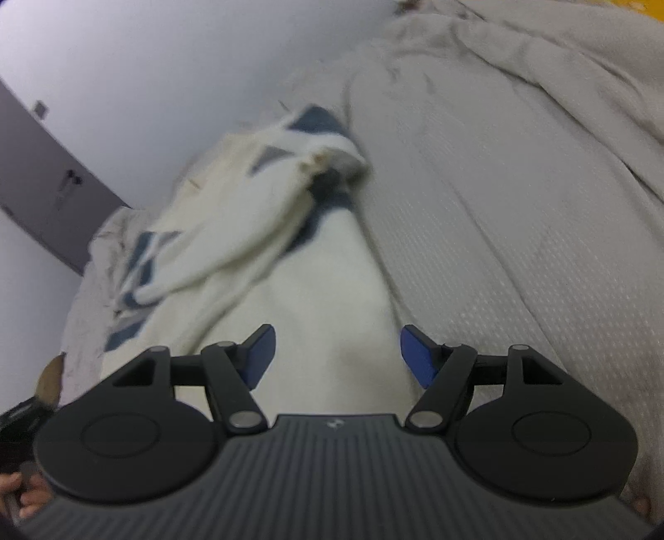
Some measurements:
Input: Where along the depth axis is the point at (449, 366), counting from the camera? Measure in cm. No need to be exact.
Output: 8 centimetres
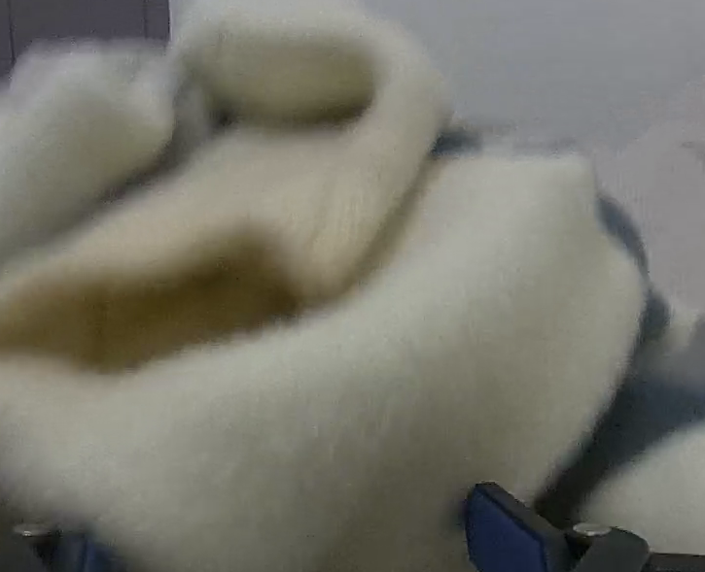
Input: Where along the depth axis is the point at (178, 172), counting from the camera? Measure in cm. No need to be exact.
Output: 24 centimetres
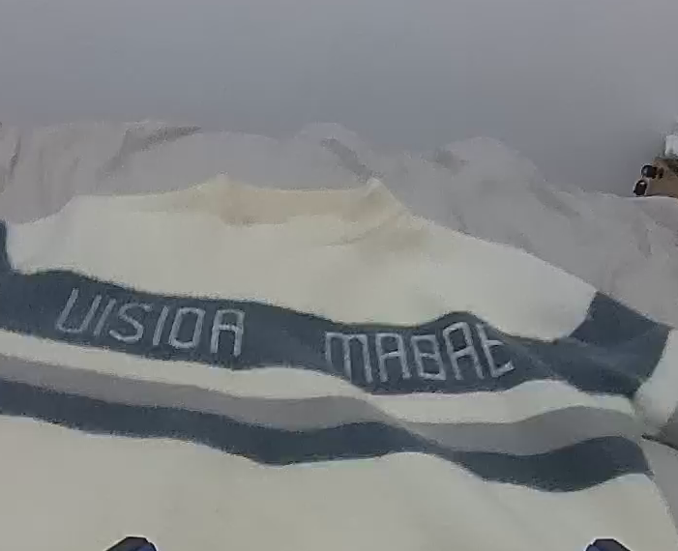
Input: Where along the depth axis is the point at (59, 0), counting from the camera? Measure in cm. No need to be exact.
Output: 131 centimetres
